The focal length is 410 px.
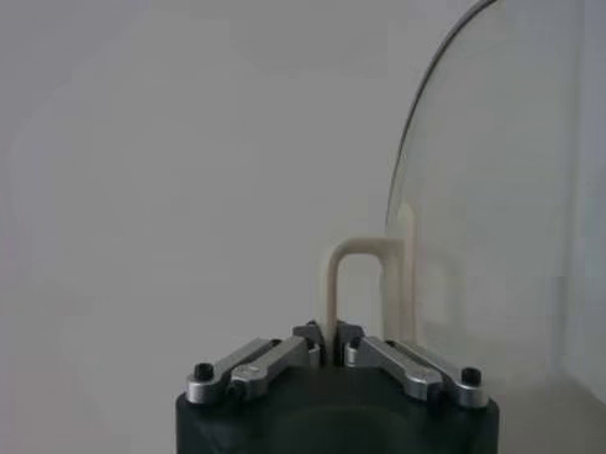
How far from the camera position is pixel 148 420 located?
0.543 meters

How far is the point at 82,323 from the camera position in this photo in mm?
523

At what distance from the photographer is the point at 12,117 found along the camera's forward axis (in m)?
0.495

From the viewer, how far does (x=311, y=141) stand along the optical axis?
1.698 ft

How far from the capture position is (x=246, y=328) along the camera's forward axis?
53.7 cm

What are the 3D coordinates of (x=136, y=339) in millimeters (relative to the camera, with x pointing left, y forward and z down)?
(217, 530, 147)

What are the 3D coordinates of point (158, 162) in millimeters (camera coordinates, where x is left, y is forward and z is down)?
(180, 509, -81)

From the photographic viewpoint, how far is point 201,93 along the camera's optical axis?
505mm

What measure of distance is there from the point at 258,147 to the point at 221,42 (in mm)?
135

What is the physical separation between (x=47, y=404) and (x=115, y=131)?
0.365 meters

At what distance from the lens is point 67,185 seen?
50.3 cm

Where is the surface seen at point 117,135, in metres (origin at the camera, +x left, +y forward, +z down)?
(0.228, 0.503, -0.113)

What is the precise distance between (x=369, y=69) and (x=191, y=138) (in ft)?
0.789

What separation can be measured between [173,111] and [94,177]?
127mm

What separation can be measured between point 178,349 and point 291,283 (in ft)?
0.568

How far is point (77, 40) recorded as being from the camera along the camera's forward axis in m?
0.494

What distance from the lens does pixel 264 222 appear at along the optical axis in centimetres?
52.5

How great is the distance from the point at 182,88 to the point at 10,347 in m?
0.394
